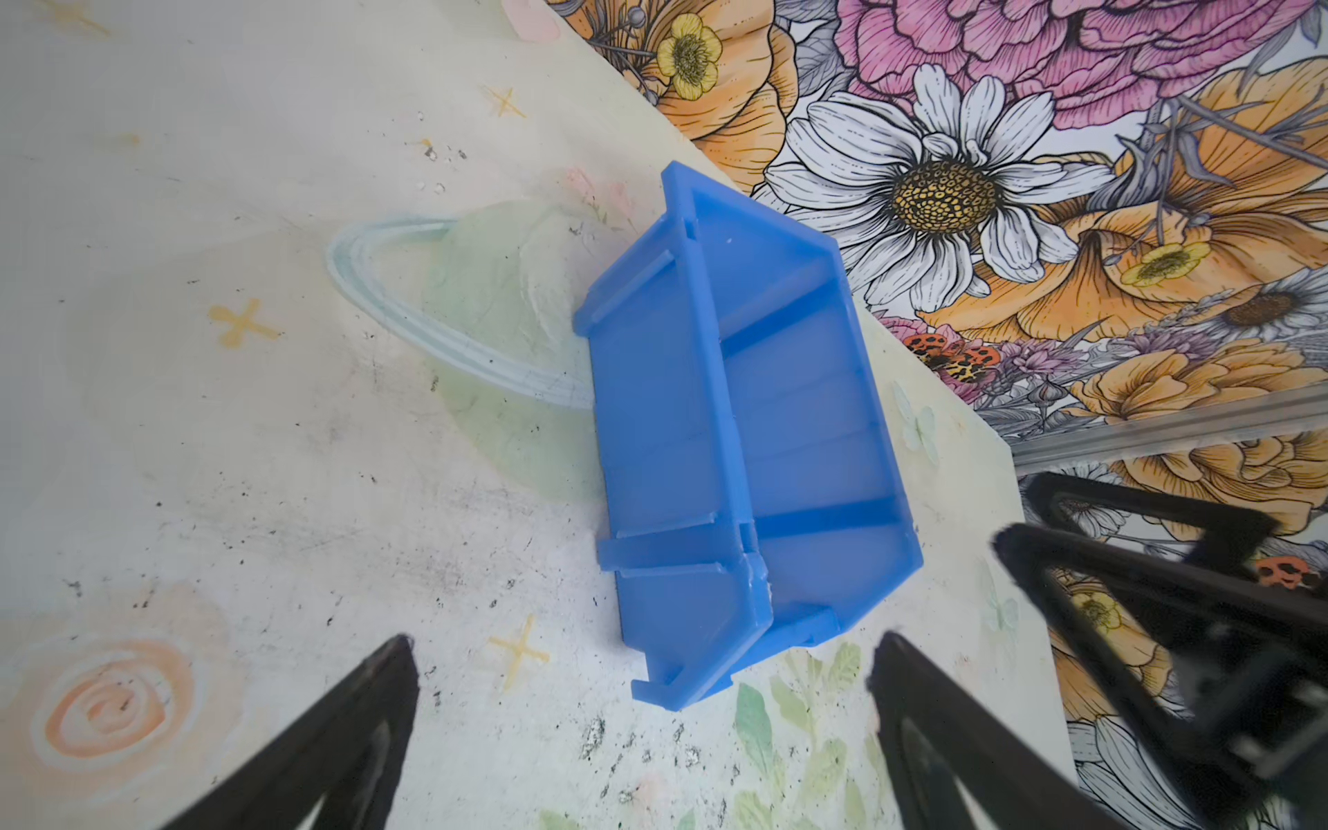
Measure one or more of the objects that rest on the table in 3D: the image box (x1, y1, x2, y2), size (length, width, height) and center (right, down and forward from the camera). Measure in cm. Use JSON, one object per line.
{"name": "blue plastic bin", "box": [574, 163, 922, 710], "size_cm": [23.0, 15.6, 11.3], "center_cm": [4.0, 1.3, 28.5]}

